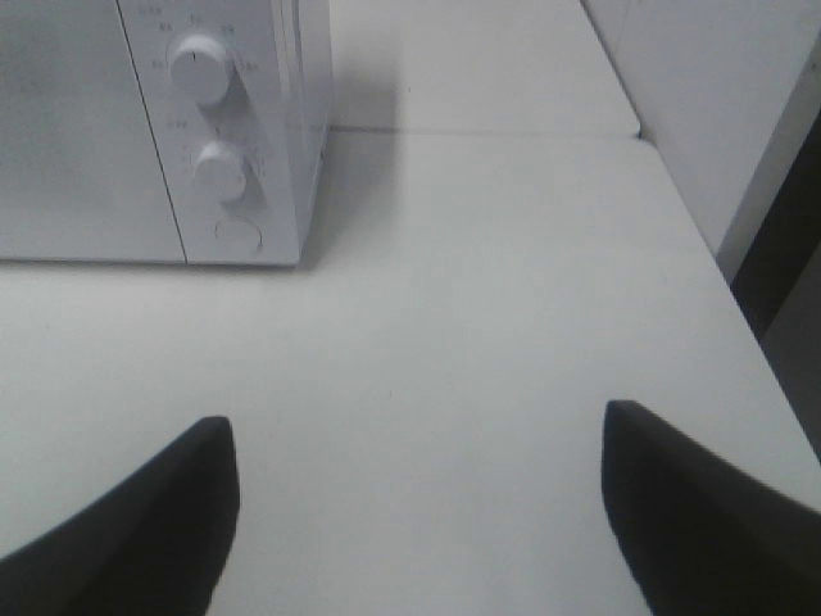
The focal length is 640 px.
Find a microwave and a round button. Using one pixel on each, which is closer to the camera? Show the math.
Microwave: pixel (163, 122), depth ≈ 43.8 cm
Round button: pixel (200, 63), depth ≈ 39.7 cm
Depths: 39.7 < 43.8
Closer: round button
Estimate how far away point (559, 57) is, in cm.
86.1
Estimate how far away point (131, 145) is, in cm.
45.0
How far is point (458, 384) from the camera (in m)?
0.459
